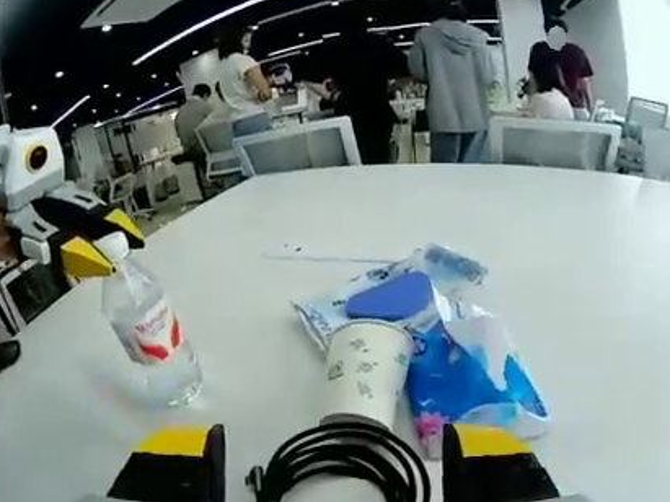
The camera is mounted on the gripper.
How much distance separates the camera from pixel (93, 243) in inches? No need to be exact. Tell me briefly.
9 in, roughly.
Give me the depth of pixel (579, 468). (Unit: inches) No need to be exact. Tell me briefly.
Close to 7 in.
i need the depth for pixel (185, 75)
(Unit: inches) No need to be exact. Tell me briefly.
Roughly 187 in from the viewpoint.
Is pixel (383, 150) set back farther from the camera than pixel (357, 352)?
Yes
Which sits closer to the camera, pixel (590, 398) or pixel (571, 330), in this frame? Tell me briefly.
The nearer one is pixel (590, 398).
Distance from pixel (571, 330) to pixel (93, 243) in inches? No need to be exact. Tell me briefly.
Around 18 in.
